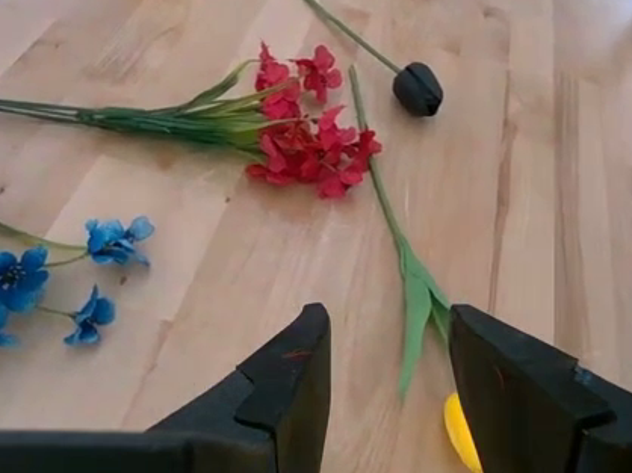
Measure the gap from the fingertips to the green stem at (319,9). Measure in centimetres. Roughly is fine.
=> ~43 centimetres.
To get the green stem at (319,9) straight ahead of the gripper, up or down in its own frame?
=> Up.
